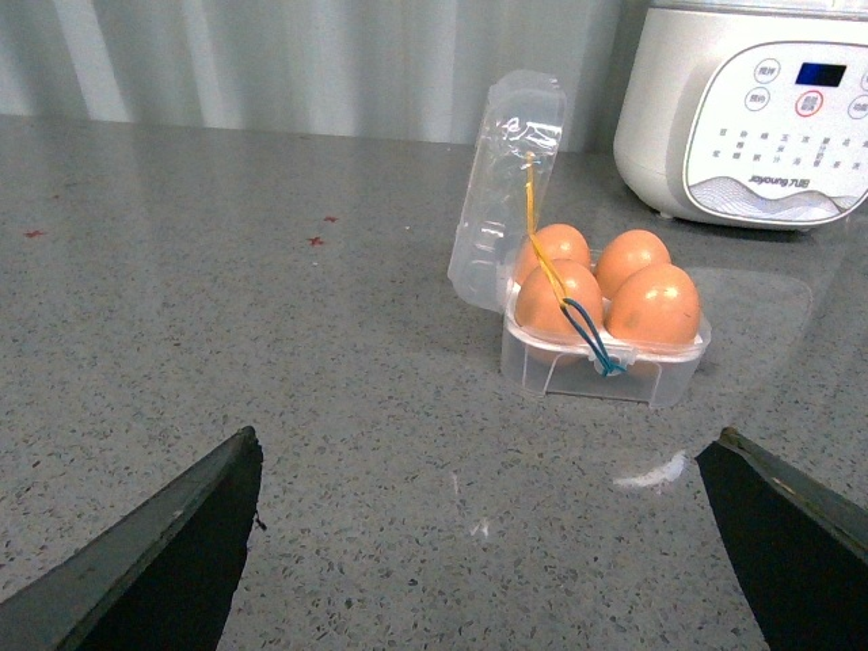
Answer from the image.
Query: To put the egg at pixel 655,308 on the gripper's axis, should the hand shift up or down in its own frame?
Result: down
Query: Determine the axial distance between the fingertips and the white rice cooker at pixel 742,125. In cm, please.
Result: 35.8
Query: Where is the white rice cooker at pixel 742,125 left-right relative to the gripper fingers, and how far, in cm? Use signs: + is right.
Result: 22.8
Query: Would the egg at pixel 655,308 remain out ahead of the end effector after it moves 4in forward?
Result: yes
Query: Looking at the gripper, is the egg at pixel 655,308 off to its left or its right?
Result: right
